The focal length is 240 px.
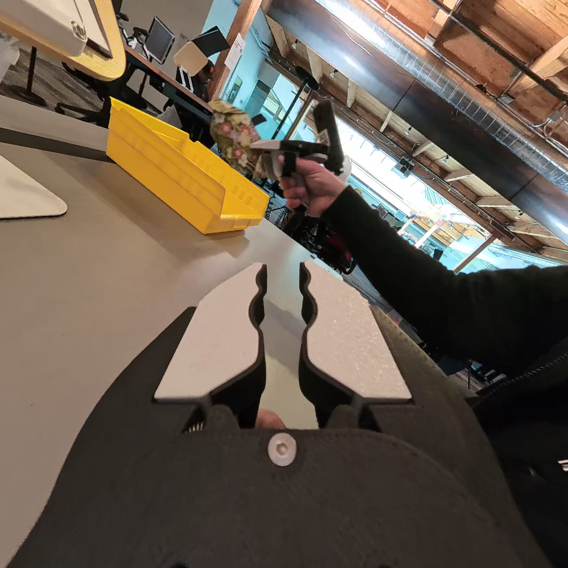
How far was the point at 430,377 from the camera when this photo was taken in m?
0.067

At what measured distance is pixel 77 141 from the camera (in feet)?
1.490

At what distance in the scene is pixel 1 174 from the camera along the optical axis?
26.9 centimetres

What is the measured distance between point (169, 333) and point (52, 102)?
3.696 meters

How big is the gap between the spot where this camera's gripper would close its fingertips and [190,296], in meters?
0.201

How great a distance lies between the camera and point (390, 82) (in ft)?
11.417

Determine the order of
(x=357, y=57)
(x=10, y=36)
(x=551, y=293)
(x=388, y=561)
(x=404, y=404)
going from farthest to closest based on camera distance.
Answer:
(x=357, y=57) → (x=551, y=293) → (x=10, y=36) → (x=404, y=404) → (x=388, y=561)

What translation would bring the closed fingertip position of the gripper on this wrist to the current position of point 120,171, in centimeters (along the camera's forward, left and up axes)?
(32.0, 31.7, 20.7)

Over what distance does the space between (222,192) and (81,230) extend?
0.209m

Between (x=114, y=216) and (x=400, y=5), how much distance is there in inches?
185.72

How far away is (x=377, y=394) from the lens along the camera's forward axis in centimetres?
6.3

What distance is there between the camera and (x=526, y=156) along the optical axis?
9.896 feet

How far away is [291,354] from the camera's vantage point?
333 mm

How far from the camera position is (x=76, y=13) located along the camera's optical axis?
22.4cm

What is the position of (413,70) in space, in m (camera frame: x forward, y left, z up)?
(2.979, -1.614, 2.672)

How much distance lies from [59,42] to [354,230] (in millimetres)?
415

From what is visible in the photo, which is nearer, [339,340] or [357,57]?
[339,340]

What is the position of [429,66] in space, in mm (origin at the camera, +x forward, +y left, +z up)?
(2864, -1755, 2615)

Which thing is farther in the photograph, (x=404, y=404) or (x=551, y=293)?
(x=551, y=293)

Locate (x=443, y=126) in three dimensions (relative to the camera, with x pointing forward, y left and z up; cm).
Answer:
(350.3, -234.6, 231.1)

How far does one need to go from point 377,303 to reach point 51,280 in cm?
404.6

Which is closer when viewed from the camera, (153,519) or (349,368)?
(153,519)

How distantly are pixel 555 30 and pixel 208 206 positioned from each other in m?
4.341

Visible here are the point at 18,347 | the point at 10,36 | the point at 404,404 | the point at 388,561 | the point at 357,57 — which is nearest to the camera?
the point at 388,561

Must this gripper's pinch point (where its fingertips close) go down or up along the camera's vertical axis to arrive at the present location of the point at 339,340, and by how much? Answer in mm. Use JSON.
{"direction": "down", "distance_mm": 29}

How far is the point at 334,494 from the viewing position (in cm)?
4.3

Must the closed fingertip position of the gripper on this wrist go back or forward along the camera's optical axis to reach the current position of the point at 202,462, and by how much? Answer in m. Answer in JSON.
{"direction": "back", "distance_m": 0.096}
